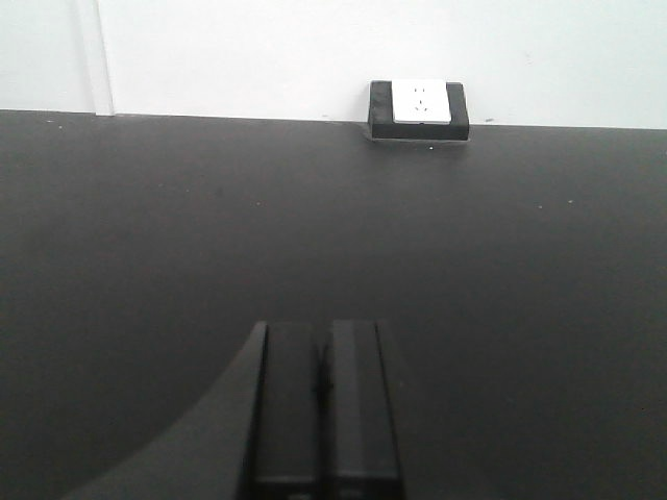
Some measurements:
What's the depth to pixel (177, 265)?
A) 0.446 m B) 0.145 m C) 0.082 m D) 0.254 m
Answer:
A
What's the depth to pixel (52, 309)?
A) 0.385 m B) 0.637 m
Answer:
A
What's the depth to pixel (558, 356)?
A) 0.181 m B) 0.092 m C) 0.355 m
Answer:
C
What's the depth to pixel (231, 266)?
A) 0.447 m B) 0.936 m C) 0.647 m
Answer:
A
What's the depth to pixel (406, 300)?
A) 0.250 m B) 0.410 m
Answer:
B
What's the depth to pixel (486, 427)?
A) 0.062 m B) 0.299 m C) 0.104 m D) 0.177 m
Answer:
B
